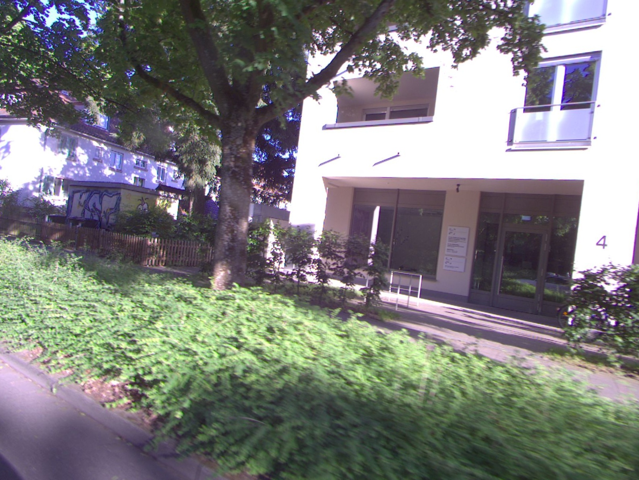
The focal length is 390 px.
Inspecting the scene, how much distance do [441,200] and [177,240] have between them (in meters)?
9.19

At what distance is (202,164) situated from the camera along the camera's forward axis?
20462 millimetres

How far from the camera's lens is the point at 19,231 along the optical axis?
16503 millimetres

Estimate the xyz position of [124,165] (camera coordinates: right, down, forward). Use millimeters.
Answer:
(-15420, -5683, 31728)

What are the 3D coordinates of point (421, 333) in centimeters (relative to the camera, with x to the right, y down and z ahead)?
(185, 162, 701)

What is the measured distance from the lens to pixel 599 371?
5.66 m

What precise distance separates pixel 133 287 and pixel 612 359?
23.2 feet

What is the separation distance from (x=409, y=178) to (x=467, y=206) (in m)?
2.62

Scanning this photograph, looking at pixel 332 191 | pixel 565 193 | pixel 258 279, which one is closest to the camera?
pixel 258 279

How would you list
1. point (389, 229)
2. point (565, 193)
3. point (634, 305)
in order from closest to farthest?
point (634, 305) < point (565, 193) < point (389, 229)

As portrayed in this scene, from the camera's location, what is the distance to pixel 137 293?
14.8ft

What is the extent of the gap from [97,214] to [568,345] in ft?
62.9

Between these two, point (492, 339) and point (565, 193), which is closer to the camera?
point (492, 339)

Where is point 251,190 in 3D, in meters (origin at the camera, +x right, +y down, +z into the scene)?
(-0.83, -0.59, 4.91)

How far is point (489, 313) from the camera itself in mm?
11019

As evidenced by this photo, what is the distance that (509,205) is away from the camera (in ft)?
41.2

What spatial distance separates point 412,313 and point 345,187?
25.2 ft

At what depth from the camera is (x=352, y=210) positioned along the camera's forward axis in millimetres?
15735

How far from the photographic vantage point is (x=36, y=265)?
22.2 feet

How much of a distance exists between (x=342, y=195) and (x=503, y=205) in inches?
237

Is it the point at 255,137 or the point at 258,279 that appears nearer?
the point at 255,137

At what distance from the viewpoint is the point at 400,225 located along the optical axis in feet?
58.8

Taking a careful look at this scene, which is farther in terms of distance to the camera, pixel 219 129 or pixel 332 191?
pixel 332 191
